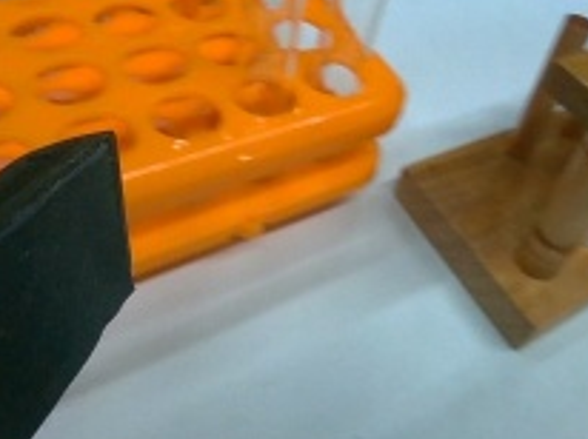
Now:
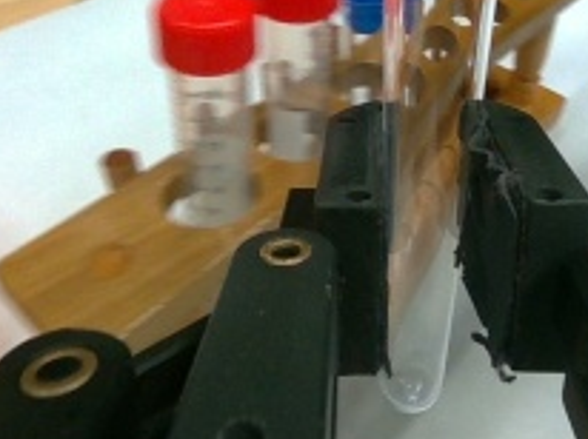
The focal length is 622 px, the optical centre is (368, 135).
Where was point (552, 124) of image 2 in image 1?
out of view
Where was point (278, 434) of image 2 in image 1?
on the gripper
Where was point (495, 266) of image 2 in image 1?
on the gripper
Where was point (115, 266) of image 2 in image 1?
out of view
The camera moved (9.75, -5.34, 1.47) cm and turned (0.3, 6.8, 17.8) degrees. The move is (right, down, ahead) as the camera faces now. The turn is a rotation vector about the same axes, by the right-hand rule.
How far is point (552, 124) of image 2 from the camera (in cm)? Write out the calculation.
Same point in image 1: out of view, so can't triangulate
Depth: about 30.3 cm
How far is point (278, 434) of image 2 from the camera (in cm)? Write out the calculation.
Same point in image 1: it moves with the camera, so can't triangulate
Depth: about 4.8 cm
